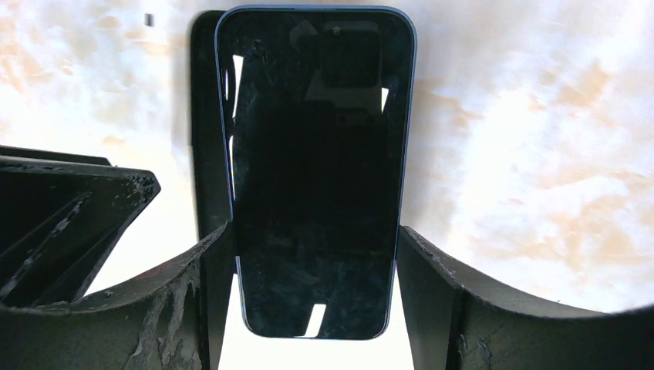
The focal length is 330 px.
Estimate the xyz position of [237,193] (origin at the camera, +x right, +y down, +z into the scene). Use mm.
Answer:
(-37, 3, 136)

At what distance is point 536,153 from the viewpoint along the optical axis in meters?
0.161

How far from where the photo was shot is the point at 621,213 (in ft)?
0.530

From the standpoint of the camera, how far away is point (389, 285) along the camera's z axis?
0.495 feet

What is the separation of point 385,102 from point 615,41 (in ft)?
0.349

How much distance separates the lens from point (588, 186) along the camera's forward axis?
16.1 centimetres

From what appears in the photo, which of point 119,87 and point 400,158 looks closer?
point 400,158

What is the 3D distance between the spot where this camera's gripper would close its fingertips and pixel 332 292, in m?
0.029

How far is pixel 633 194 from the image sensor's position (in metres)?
0.158

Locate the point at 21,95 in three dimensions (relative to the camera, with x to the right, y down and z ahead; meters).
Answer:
(-0.201, -0.061, 0.217)

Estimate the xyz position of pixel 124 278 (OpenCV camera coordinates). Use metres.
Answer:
(-0.158, 0.071, 0.258)

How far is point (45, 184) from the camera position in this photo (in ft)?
0.385

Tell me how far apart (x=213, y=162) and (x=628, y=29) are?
211 mm

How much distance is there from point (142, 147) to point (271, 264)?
127 millimetres

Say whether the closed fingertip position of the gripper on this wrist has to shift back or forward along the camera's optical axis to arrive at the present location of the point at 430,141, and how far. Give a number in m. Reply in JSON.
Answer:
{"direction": "forward", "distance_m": 0.021}

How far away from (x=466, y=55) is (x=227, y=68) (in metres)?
0.107

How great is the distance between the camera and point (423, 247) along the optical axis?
0.375 ft

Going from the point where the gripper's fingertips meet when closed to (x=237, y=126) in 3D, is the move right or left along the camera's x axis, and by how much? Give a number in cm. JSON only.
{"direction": "left", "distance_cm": 3.0}

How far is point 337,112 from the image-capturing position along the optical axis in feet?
0.406

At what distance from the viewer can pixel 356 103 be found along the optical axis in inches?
4.81

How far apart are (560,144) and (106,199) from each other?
0.207 m

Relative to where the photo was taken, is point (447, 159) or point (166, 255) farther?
point (166, 255)

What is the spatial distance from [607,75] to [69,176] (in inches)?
8.85

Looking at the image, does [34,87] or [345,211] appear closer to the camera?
[345,211]

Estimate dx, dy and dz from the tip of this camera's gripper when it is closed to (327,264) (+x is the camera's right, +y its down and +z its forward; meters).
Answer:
(0.004, 0.014, -0.002)

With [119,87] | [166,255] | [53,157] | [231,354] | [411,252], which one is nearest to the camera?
[411,252]

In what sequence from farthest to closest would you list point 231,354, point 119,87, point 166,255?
point 231,354
point 166,255
point 119,87
